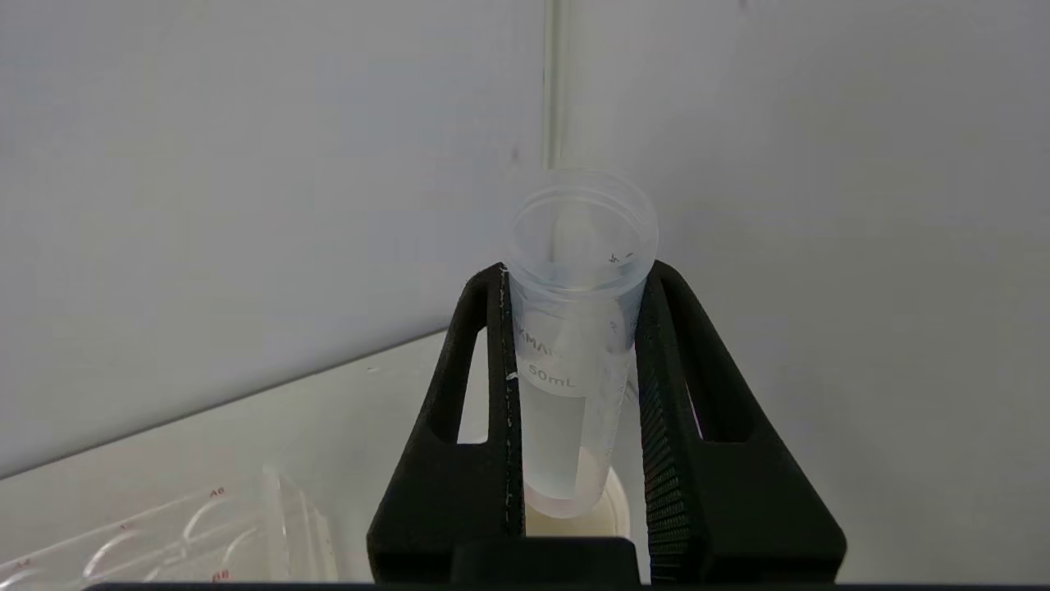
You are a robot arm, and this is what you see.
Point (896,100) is 23.7 cm above the work surface.
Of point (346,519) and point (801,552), point (346,519) is lower.
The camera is 30.1 cm above the work surface.
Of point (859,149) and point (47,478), point (47,478) is lower.
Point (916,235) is 21.1 cm above the work surface.
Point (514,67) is 17.4 cm above the work surface.
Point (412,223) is 9.3 cm above the work surface.
